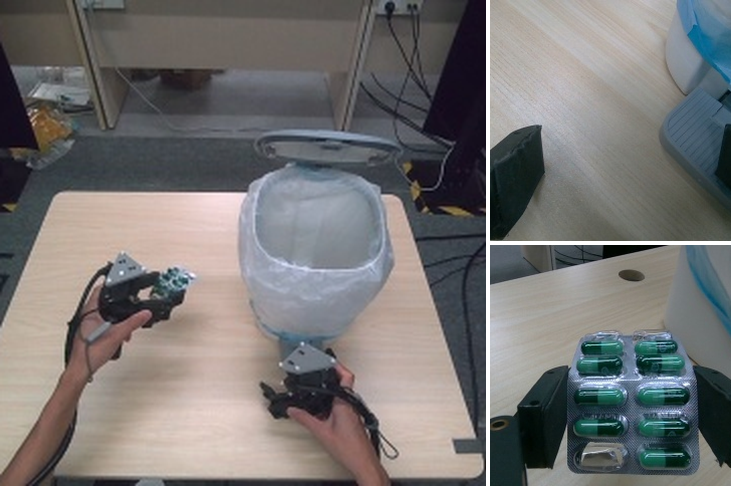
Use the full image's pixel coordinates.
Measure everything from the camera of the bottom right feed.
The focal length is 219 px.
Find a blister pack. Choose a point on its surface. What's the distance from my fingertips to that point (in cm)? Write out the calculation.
Where the fingertips would meet: pixel (631, 379), depth ≈ 11.4 cm
Blister pack: pixel (632, 404), depth ≈ 9.2 cm
Ahead = object depth − fingertip depth = 9.2 − 11.4 = -2.2 cm
Right of the fingertips ≈ -0.1 cm
Down from the fingertips ≈ 0.9 cm
Total distance = √(ahead² + right² + down²) = √((-2.2)² + (-0.1)² + 0.9²) = 2.4 cm
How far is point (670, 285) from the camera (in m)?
0.391
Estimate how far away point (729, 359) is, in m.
0.217
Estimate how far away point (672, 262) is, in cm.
46.3
